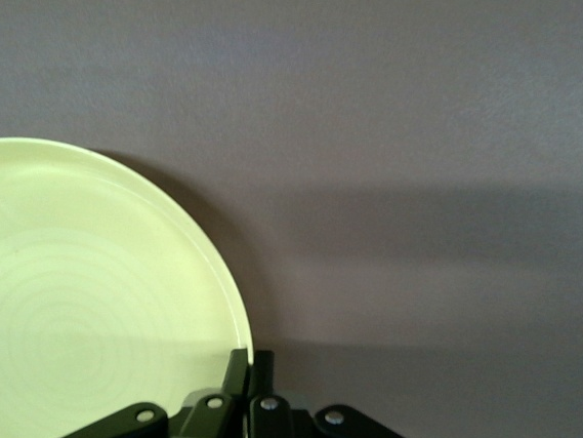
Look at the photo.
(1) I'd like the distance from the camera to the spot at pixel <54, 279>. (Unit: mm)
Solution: 163mm.
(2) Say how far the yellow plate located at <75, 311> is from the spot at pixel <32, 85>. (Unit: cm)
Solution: 9.4cm.
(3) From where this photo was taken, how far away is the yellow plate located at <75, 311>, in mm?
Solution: 165mm.
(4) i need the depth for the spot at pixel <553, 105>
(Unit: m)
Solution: 0.151m.
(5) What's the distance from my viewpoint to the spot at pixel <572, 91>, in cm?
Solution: 15.0cm.
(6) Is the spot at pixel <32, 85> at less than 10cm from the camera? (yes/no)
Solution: No.
